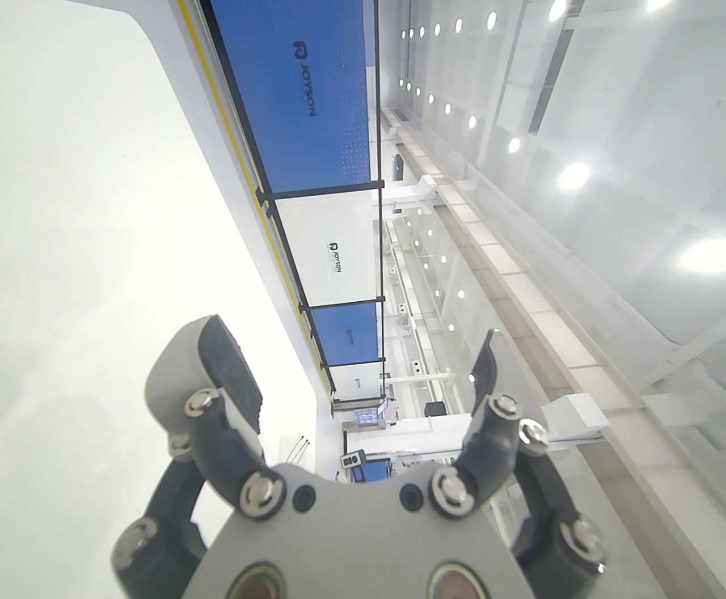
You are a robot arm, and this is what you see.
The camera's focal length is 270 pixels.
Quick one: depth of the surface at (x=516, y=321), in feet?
13.1 feet
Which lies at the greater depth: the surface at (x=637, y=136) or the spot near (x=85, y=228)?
the surface at (x=637, y=136)
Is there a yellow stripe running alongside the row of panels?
Yes, a yellow stripe runs alongside the row of panels.
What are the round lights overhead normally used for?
They are normally used to illuminate an indoor space.
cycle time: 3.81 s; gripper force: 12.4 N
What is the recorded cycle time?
3.81 s
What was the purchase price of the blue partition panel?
The photo does not show what the blue partition panel cost.
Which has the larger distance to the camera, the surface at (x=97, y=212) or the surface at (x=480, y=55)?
the surface at (x=480, y=55)
